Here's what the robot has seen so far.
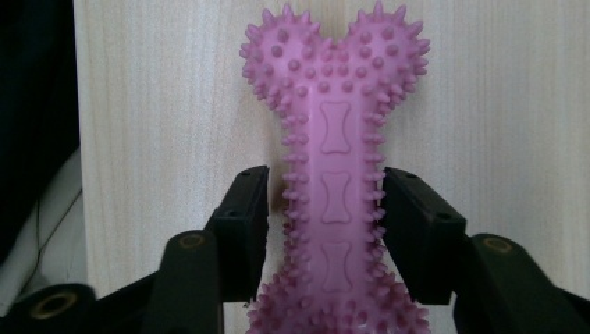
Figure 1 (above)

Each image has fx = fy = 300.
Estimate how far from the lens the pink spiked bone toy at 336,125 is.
about 7.7 cm
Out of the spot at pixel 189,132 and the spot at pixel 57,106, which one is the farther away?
the spot at pixel 57,106
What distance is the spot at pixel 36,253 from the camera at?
about 19.7 cm
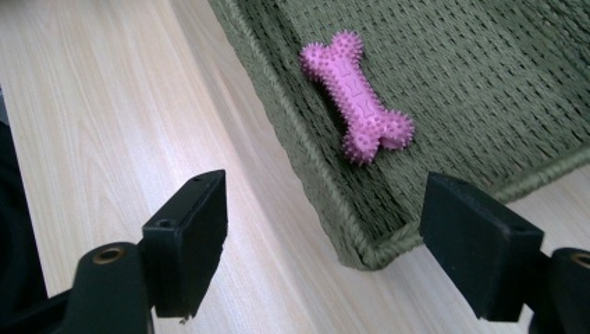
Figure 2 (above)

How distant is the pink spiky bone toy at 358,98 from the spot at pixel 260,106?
about 9.4 cm
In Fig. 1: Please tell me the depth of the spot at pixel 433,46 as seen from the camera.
about 11.4 cm
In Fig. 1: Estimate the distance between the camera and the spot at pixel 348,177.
about 7.7 cm
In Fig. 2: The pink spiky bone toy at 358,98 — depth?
about 24.1 cm
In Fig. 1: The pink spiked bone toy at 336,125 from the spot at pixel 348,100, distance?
about 0.7 cm
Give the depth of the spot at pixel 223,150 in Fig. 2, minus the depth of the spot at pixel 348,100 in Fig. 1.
20.1 cm
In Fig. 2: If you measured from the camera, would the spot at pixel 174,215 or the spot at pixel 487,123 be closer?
the spot at pixel 174,215
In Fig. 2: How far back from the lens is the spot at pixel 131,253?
about 6.5 cm
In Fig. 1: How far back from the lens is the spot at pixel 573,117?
about 11.3 cm
